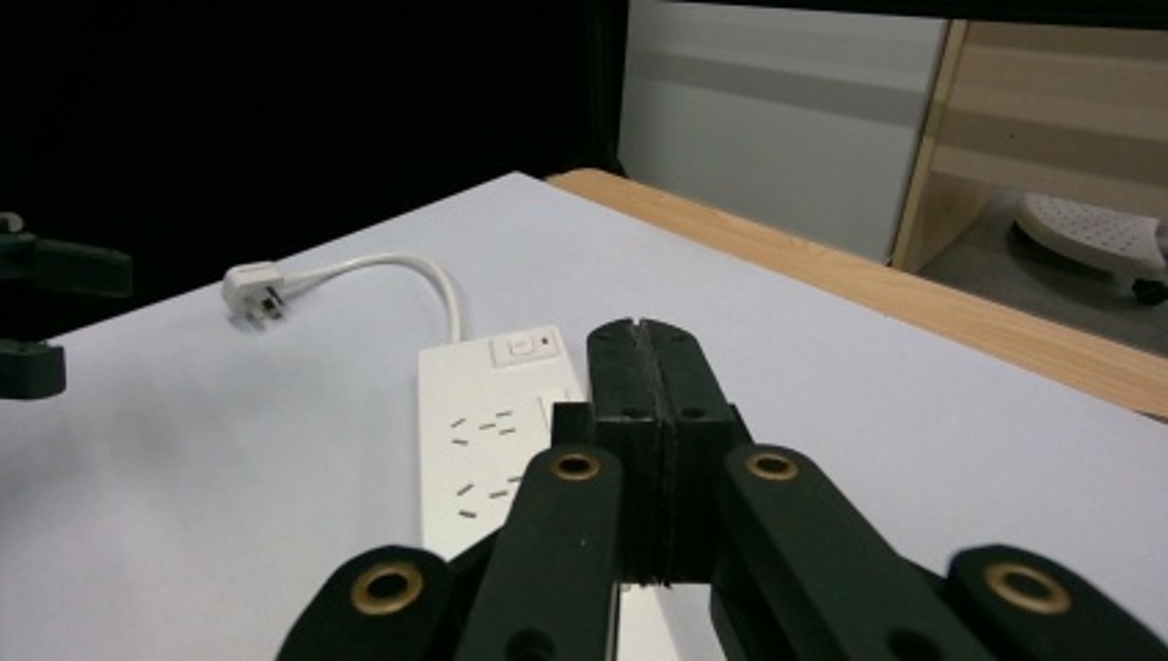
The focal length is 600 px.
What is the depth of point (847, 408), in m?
0.32
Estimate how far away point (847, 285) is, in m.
0.45
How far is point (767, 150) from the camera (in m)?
1.51
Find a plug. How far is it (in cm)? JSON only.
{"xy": [254, 282], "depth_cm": 41.9}
